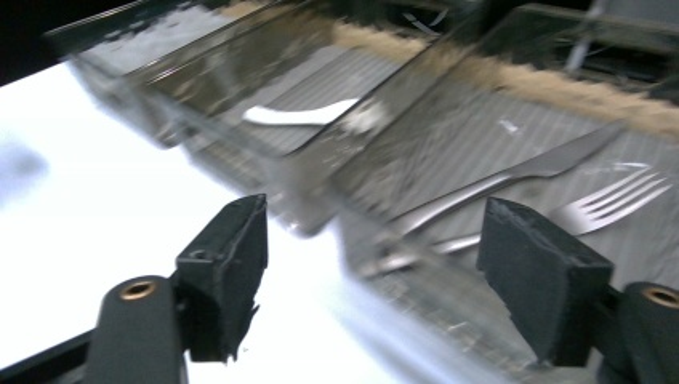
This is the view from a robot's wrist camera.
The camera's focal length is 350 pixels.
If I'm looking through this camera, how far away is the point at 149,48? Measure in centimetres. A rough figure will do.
42 cm
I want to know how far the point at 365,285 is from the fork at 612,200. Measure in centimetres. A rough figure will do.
18 cm
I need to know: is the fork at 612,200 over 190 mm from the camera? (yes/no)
Yes
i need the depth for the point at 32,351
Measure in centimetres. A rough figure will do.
21 cm
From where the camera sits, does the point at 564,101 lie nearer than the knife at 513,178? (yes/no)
No
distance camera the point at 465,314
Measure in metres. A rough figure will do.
0.16 m
